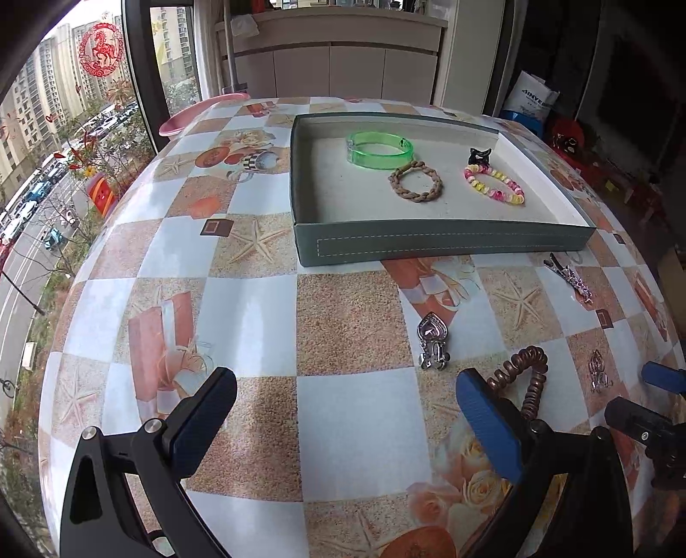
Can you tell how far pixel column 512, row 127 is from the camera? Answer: Somewhere near 0.406 m.
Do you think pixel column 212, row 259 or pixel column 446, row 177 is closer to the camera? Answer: Pretty sure it's pixel column 212, row 259.
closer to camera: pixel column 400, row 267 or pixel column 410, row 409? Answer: I'd say pixel column 410, row 409.
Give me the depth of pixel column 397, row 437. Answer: Pixel column 397, row 437 sits about 0.115 m away.
